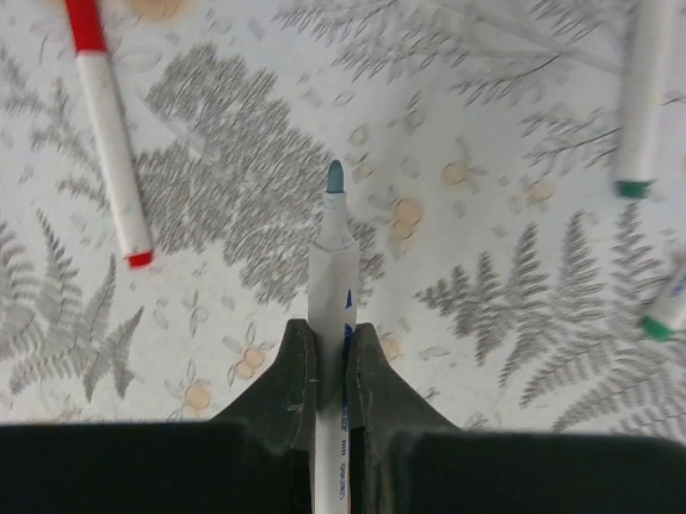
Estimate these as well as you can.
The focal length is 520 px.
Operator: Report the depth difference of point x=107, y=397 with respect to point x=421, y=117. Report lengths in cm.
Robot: It's 4.9 cm deeper.
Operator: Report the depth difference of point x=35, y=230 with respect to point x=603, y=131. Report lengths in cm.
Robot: It's 5.2 cm deeper.
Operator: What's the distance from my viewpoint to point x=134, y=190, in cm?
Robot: Roughly 22.9 cm from the viewpoint.
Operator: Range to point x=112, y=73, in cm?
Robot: Looks like 22.6 cm.
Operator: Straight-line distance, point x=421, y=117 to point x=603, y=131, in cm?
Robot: ~6.8 cm
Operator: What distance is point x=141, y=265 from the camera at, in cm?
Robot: Depth: 23.1 cm.
